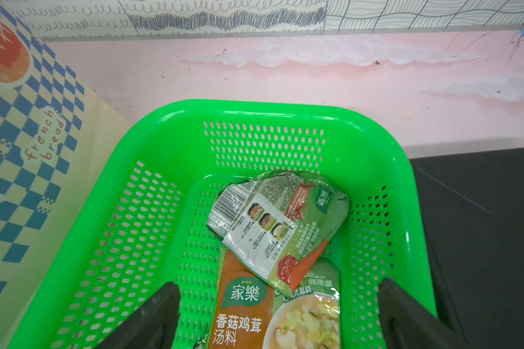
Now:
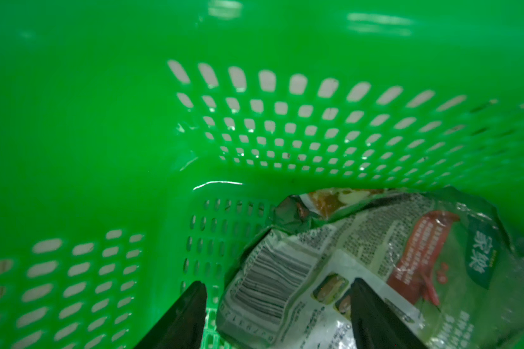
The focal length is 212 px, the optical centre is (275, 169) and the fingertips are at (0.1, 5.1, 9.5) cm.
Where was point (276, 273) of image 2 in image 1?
[231, 199]
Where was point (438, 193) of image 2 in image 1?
[305, 175]
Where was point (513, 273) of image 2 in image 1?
[336, 206]
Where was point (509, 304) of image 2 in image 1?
[335, 219]
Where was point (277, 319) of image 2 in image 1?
[231, 219]
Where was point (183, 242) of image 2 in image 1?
[196, 201]
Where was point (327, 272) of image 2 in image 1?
[253, 202]
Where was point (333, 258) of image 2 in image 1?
[256, 196]
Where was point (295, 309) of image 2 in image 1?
[240, 219]
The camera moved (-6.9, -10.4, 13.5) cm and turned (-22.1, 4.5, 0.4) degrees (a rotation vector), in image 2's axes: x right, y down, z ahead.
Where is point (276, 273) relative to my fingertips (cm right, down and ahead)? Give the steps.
Match in image 1: (231, 199)
Lens distortion: small
Corrected for the turn = (231, 199) rotated by (22.1, -4.5, -0.4) degrees = (212, 116)
Shift in y = 116 - 273 = -157 px
Pixels from centre = 116 - 169 = -53 px
Depth = (focal length * move down - pixels from centre * move ahead) / shift = (212 * (-10.4) - (-53) * 13.5) / (-157) = (-2204.8 - (-715.5)) / (-157) = -1489.3 / (-157) = 9.5 cm
Right of the camera: about 0.0 cm
Down from the camera: about 4.3 cm
Offset = (right, down, depth) - fingertips = (0.0, 4.3, 9.5) - (0.1, 5.1, 9.5) = (-0.1, -0.8, 0.0) cm
Would closing now pinch that exact spot? yes
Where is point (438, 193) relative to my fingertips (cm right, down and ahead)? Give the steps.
Match in image 1: (305, 175)
Lens distortion: small
Corrected for the turn = (305, 175) rotated by (22.1, -4.5, -0.4) degrees = (289, 90)
Shift in x = 289 - 438 = -149 px
Pixels from centre = 289 - 275 = 14 px
Depth = (focal length * move right - pixels from centre * move ahead) / shift = (212 * (-6.9) - 14 * 13.5) / (-149) = (-1462.8 - 189) / (-149) = -1651.8 / (-149) = 11.1 cm
Right of the camera = (x - centre x) * depth / focal length = (438 - 275) * 11.1 / 212 = 8.5 cm
Down from the camera = (y - centre y) * depth / focal length = (193 - 169) * 11.1 / 212 = 1.3 cm
Offset = (right, down, depth) - fingertips = (8.5, 1.3, 11.1) - (0.1, 5.1, 9.5) = (8.4, -3.8, 1.6) cm
Would closing now pinch that exact spot? no
